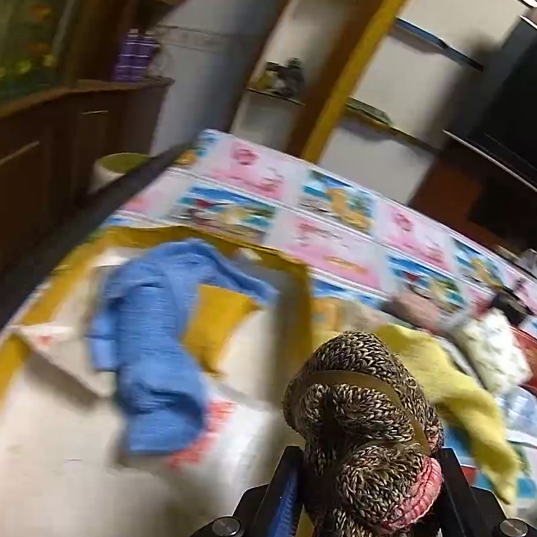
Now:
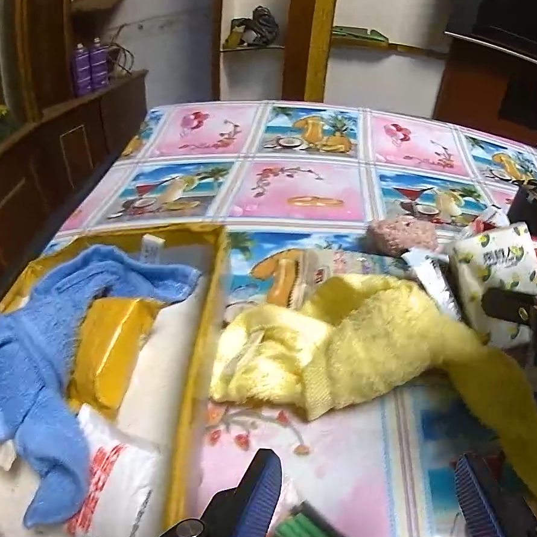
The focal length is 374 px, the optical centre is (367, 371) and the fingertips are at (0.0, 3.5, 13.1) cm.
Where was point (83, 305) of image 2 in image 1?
[198, 284]
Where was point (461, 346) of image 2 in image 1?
[473, 390]
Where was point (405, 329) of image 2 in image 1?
[441, 369]
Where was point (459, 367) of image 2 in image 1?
[466, 404]
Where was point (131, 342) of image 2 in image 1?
[232, 327]
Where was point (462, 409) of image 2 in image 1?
[458, 432]
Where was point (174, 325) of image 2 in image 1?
[255, 327]
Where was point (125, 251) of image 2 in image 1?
[223, 254]
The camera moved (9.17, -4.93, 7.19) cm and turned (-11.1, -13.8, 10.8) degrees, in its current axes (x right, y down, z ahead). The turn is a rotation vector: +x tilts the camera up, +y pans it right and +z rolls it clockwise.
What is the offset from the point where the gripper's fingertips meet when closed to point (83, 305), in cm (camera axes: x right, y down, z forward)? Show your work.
Match in image 1: (198, 284)
Lens distortion: too large to triangulate
Depth by eye: about 16.8 cm
Right of the camera: about -16.5 cm
Down from the camera: about -3.8 cm
From the fingertips = (right, down, depth) - fingertips = (-16.5, -3.8, 16.8) - (0.0, 3.5, 13.1) = (-16.5, -7.3, 3.7) cm
Would closing now pinch that exact spot? no
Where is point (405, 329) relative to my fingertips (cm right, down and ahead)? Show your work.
Match in image 1: (441, 369)
Lens distortion: small
Without the rotation = (441, 369) rotated by (11.1, 13.8, -10.8) degrees = (535, 268)
Parallax in x = 535 - 405 = 130 px
Pixels from centre = 535 - 367 = 168 px
Depth = (focal length * move right - pixels from centre * move ahead) / parallax = (374 * 9.17 - 168 * 7.19) / 130 = (3429.58 - 1207.92) / 130 = 2221.66 / 130 = 17.1 cm
Right of the camera = (x - centre x) * depth / focal length = (405 - 367) * 17.1 / 374 = 1.7 cm
Down from the camera = (y - centre y) * depth / focal length = (329 - 371) * 17.1 / 374 = -1.9 cm
From the fingertips = (right, down, depth) - fingertips = (1.7, -1.9, 17.1) - (0.0, 3.5, 13.1) = (1.7, -5.4, 4.0) cm
Would closing now pinch that exact spot? no
